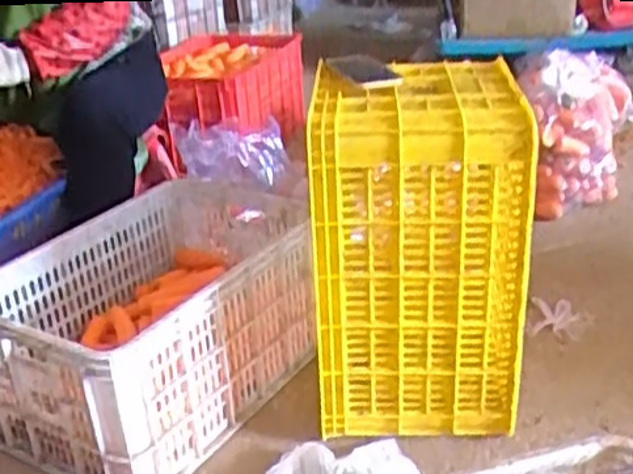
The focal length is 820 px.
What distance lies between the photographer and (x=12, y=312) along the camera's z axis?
133.2 centimetres

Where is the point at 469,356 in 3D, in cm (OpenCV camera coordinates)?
(22.5, 17.6, 119.5)

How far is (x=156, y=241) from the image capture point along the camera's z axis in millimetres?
1575

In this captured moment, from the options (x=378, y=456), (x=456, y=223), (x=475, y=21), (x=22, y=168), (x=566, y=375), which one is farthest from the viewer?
(x=475, y=21)

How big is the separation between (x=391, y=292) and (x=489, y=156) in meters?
0.231

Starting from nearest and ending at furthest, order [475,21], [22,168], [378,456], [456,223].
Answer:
[456,223]
[378,456]
[22,168]
[475,21]

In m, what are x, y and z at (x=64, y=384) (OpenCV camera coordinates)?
(-0.344, 0.202, 1.116)

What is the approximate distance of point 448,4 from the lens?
8.695ft

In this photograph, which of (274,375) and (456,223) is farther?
(274,375)

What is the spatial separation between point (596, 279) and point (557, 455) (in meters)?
0.872

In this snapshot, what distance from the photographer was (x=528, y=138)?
100.2cm

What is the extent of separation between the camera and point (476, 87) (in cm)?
115.3

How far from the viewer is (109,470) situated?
1158 mm

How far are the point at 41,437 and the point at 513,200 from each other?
772mm

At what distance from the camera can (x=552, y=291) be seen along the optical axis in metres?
1.591

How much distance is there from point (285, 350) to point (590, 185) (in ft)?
3.001

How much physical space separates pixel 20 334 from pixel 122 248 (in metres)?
0.349

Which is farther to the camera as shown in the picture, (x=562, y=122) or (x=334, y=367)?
(x=562, y=122)

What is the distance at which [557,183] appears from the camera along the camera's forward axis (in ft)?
6.066

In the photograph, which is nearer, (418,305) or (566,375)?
(418,305)

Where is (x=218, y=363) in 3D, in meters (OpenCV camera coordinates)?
(-0.150, 0.193, 1.247)

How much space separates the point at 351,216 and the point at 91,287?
555 mm

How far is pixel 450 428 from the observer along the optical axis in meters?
1.256
